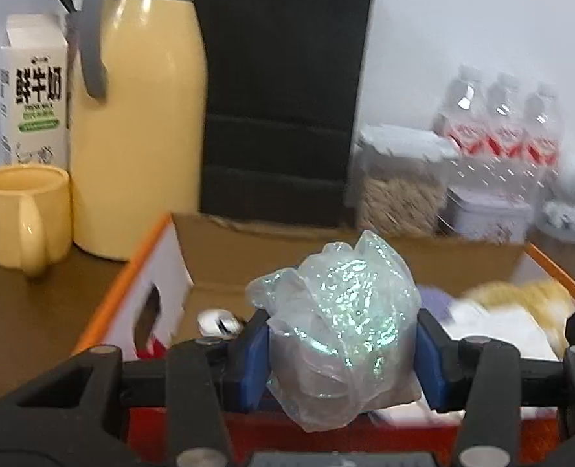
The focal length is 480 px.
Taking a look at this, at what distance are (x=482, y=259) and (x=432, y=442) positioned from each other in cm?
25.3

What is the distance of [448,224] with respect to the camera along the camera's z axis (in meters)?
0.59

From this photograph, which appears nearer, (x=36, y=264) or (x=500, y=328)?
(x=500, y=328)

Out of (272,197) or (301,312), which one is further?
(272,197)

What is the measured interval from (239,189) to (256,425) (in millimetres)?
416

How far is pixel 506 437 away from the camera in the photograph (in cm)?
6.4

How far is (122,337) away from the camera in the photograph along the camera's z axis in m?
0.26

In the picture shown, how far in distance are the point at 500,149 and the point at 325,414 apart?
23.16 inches

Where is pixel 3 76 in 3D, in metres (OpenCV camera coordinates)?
(-0.337, -0.173, 0.472)

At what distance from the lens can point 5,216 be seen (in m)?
0.38

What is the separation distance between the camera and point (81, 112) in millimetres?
411

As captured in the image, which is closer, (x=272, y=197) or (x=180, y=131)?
(x=180, y=131)

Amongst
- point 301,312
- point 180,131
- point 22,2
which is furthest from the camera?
point 22,2

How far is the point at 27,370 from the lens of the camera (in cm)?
28.8

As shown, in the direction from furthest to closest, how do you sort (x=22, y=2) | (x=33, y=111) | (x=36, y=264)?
(x=22, y=2) > (x=33, y=111) > (x=36, y=264)

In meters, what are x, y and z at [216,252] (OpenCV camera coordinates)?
(-0.060, 0.016, 0.408)

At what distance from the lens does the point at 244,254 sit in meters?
0.41

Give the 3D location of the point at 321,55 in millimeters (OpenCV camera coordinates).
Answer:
(36, -201, 520)

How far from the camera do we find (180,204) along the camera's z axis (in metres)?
0.47

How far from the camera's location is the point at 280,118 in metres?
0.55

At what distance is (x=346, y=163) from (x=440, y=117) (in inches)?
7.17

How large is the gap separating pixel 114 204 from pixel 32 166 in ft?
0.38

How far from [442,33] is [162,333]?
0.54 metres
